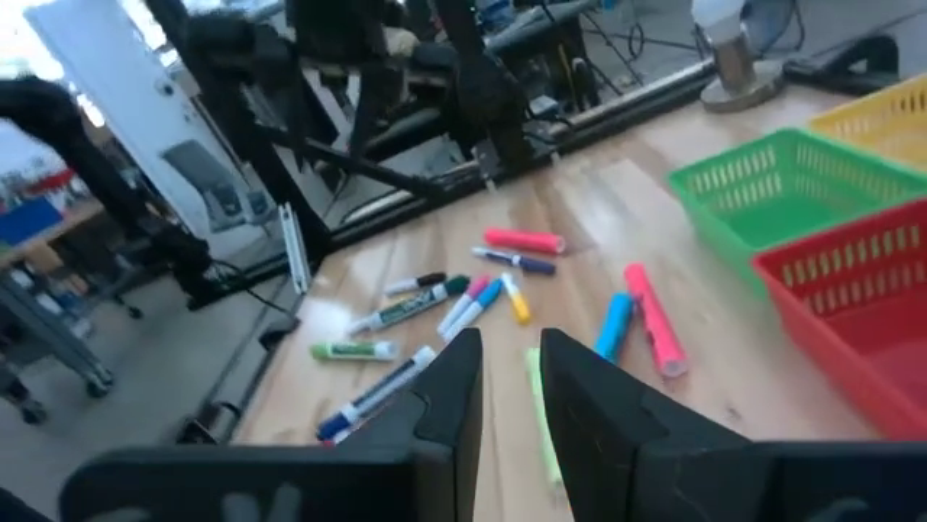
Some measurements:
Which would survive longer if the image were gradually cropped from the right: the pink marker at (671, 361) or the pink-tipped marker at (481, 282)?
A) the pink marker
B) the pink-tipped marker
B

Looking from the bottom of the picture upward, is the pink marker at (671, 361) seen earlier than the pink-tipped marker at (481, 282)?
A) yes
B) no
A

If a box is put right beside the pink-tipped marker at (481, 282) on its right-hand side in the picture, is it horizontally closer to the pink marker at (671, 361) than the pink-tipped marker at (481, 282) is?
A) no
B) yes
B

